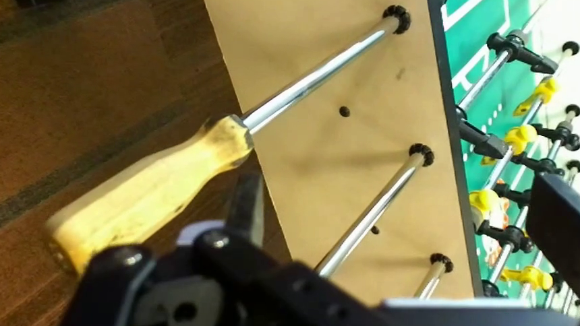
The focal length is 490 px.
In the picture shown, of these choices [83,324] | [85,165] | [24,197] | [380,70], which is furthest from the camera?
[85,165]

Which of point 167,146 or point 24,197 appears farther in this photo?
point 167,146

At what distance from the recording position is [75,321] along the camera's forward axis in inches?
3.59

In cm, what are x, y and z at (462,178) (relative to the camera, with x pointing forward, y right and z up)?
(54.4, 19.1, -1.7)

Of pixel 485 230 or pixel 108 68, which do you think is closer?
pixel 485 230

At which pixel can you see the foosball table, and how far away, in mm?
(311, 34), 541 mm

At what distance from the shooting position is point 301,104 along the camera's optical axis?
1.994 ft

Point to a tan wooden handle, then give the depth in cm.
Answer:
(156,190), 26.1 cm

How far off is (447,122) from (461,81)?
367mm

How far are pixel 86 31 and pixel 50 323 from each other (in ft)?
2.213

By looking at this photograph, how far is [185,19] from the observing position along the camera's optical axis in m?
1.323

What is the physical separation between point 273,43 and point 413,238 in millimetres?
294

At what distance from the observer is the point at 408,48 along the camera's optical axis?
0.478m

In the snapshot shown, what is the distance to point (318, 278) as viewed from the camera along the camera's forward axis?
0.096 meters

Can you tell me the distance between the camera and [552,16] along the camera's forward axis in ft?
3.438

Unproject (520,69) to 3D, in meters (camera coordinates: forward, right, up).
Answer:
(1.020, 0.484, 0.198)

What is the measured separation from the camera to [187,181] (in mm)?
276

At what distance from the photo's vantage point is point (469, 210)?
56.5 cm

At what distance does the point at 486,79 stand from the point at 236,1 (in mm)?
353
